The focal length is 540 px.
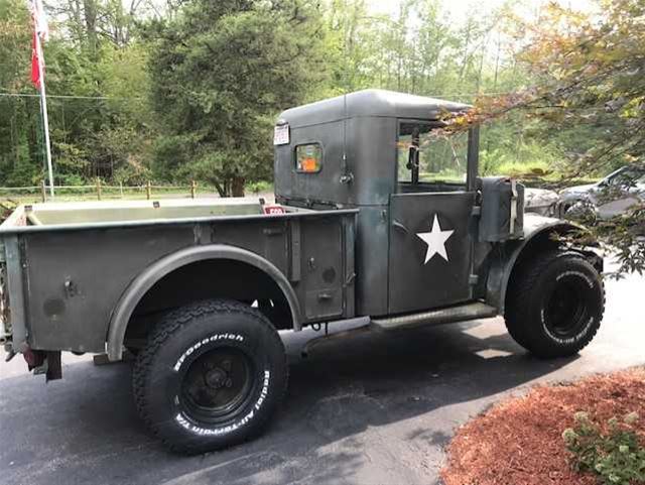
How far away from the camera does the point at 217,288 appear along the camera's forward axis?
354cm

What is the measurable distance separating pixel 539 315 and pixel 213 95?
12.2 m

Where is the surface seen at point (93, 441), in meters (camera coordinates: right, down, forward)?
(-1.42, 1.23, 3.32)

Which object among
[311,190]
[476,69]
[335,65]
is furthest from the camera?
[476,69]

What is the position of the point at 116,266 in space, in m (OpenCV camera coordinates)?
(-1.15, 0.13, 2.97)

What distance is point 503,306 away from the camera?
419 cm

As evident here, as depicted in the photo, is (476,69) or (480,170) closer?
(480,170)

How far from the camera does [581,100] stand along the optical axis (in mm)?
2537

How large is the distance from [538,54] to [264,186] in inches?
647

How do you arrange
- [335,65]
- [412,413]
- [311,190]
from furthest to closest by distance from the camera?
[335,65] > [311,190] > [412,413]

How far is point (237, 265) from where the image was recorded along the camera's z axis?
137 inches

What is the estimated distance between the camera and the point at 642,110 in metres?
2.36

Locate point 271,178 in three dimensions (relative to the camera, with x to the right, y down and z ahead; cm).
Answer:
(-156, -195, 1642)

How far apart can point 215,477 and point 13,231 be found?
166 centimetres

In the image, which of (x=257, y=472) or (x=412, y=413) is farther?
(x=412, y=413)

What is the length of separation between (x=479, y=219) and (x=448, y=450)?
1.81 metres

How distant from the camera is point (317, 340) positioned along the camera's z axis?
3.80m

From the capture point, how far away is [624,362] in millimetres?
4418

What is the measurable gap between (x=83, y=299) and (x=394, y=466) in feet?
6.41

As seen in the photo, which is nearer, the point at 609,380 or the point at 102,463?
the point at 102,463

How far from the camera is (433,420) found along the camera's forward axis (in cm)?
352

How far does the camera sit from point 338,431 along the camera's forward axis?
11.2 ft

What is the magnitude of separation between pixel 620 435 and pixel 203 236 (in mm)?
2446
